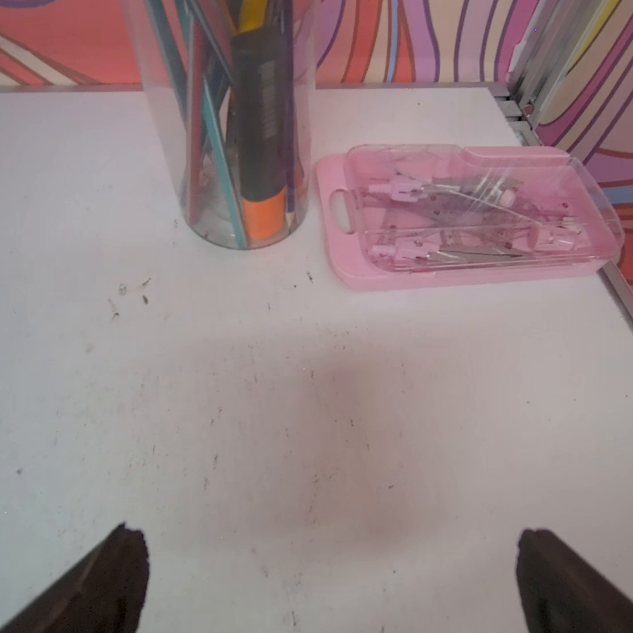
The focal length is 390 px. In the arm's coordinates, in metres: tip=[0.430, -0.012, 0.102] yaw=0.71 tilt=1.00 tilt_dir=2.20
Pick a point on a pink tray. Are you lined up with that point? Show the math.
Pink tray: pixel (462, 217)
Where the gripper would land if lowered straight down: (315, 565)
Gap right in the picture ≈ 0.095 m
Gap up in the picture ≈ 0.202 m
Picture right, in the arm's axes = (cos(yaw), sin(yaw)) = (cos(0.71), sin(0.71)) = (0.758, 0.652)
Picture up, in the arm's axes = (-sin(yaw), cos(yaw)) = (-0.652, 0.758)
Move = gap right * picture right + gap up * picture up = 0.095 * (0.758, 0.652) + 0.202 * (-0.652, 0.758) = (-0.060, 0.215) m
Target = tip + move = (0.430, -0.012) + (-0.060, 0.215) = (0.370, 0.203) m
Length of the move = sqrt((-0.060)^2 + 0.215^2) = 0.223 m
Lined up (within 0.02 m)? 0.223 >= 0.02, so no
